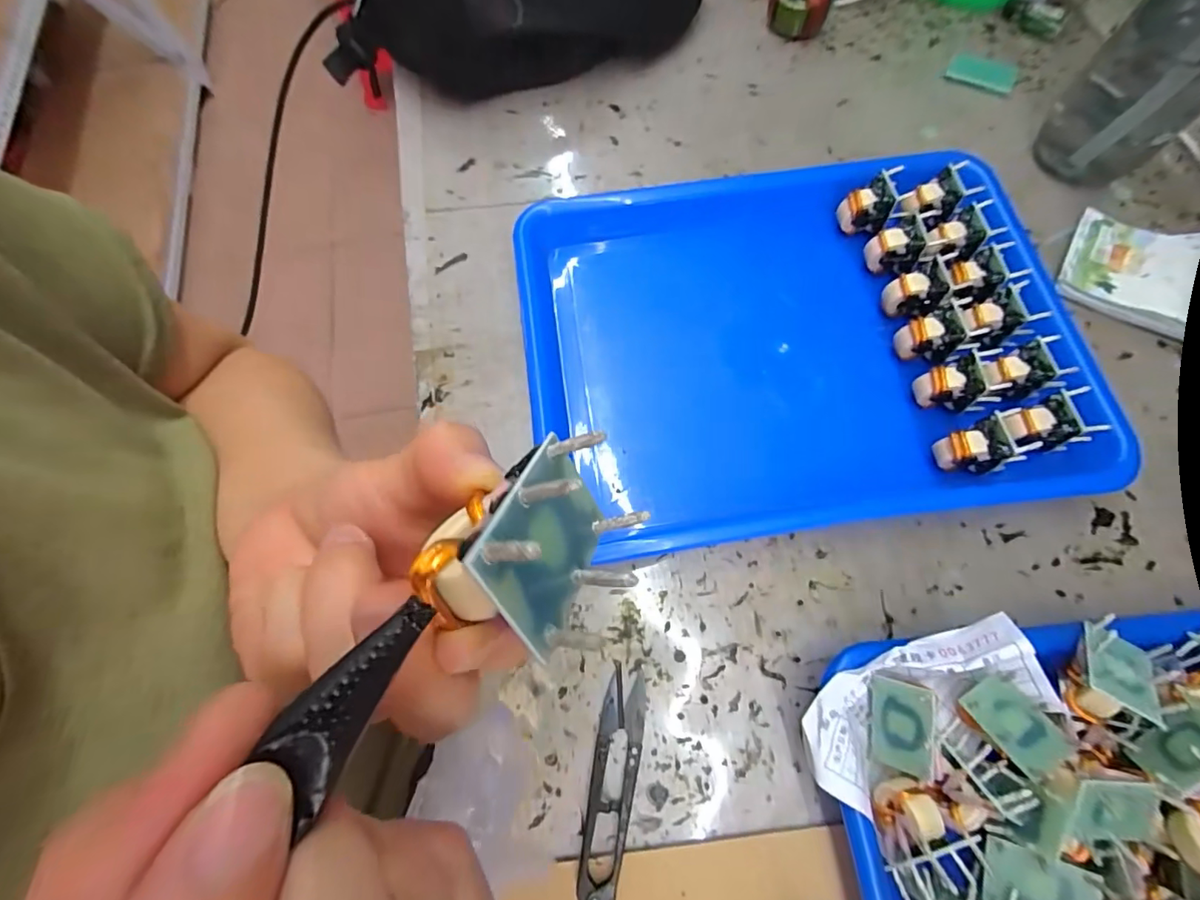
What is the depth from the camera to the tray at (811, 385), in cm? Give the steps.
Edge pixels: (530, 416), (1084, 337)
Actual size across the view ≈ 35.3 cm
Apparent size = √((1084 - 530)² + (416 - 337)²) = 560 px
Focal length ≈ 520 px
Depth = focal length × actual size / apparent size = 520 × 35.3 / 560 = 32.8 cm
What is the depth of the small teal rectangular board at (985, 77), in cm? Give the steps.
Edge pixels: (948, 62), (1016, 83)
Actual size across the view ≈ 5.7 cm
Apparent size = √((1016 - 948)² + (83 - 62)²) = 71 px
Depth = focal length × actual size / apparent size = 520 × 5.7 / 71 = 41.7 cm
